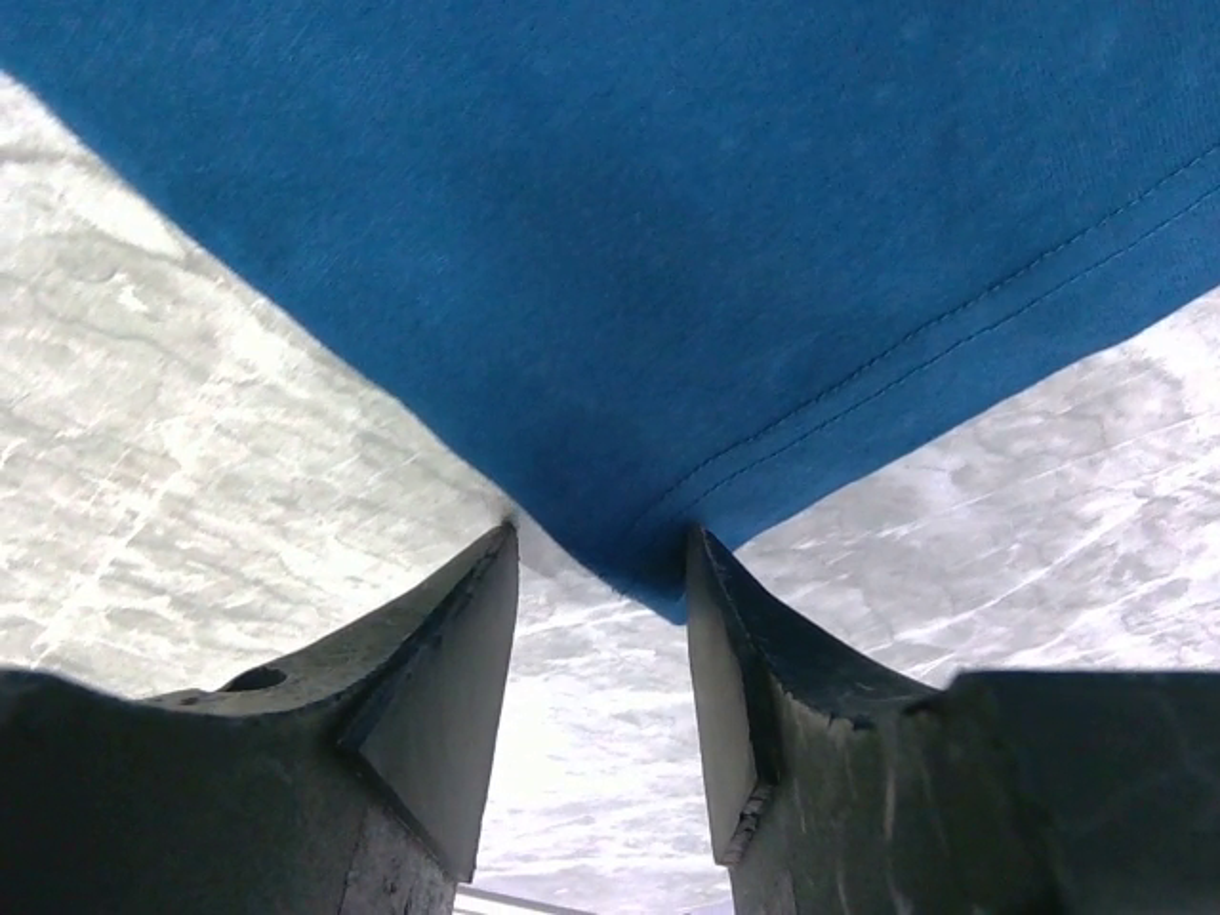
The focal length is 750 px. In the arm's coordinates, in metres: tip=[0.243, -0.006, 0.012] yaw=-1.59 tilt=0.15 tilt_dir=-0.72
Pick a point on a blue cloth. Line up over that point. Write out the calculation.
Blue cloth: at (683, 258)
Spot straight below the gripper: (596, 529)
Offset right in the image ≈ 0.015 m
Offset up in the image ≈ 0.060 m
Image right, in the arm's axes = (cos(yaw), sin(yaw)) = (cos(-1.59), sin(-1.59)) = (-0.019, -1.000)
Image up, in the arm's axes = (-sin(yaw), cos(yaw)) = (1.000, -0.019)
Move = offset right × image right + offset up × image up = 0.015 × (-0.019, -1.000) + 0.060 × (1.000, -0.019) = (0.060, -0.016) m
Goal = tip + move = (0.243, -0.006) + (0.060, -0.016) = (0.303, -0.022) m
Length of the move = √(0.060² + (-0.016)²) = 0.062 m
Lined up before moving (within 0.02 m)? 0.062 ≥ 0.02, so no
